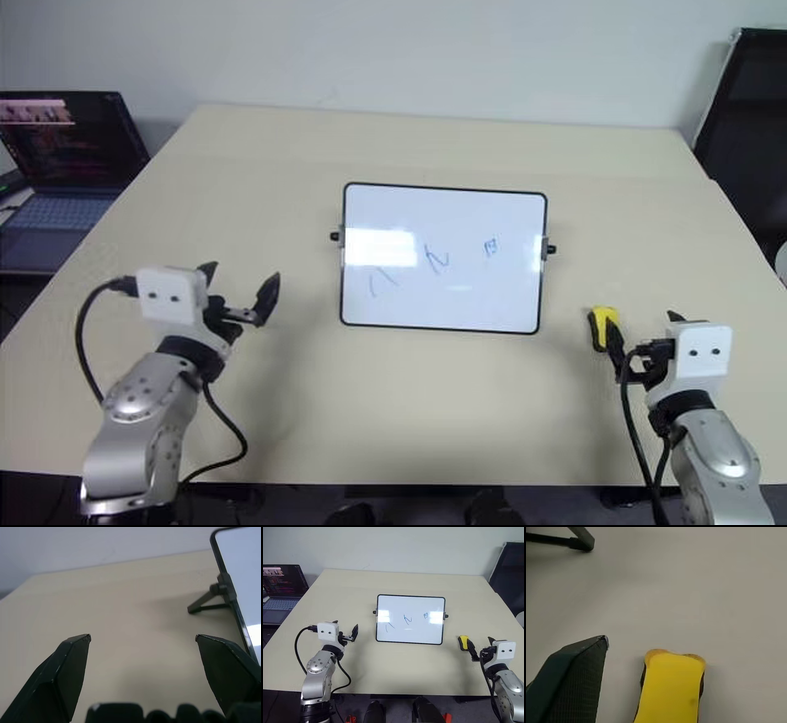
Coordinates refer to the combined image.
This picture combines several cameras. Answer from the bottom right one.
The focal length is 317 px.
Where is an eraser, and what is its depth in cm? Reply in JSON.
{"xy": [665, 716], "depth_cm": 15.3}
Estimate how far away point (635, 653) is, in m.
0.207
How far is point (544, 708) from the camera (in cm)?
6.1
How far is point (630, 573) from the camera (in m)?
0.269
